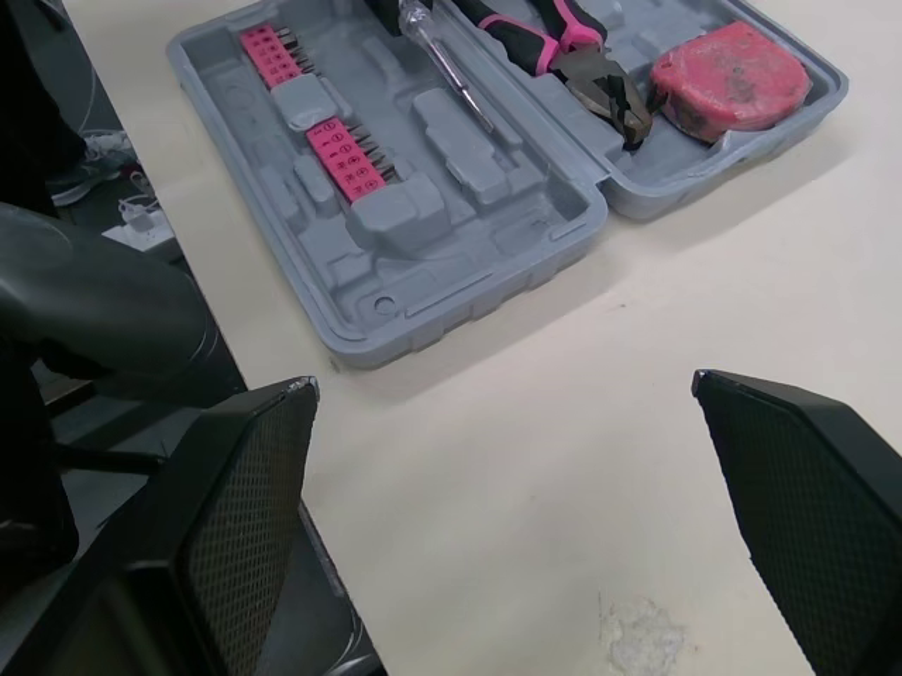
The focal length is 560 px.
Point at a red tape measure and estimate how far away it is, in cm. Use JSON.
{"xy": [729, 78], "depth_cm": 23.5}
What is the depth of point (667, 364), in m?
0.20
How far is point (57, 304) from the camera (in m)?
0.32
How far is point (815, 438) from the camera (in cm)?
6.9
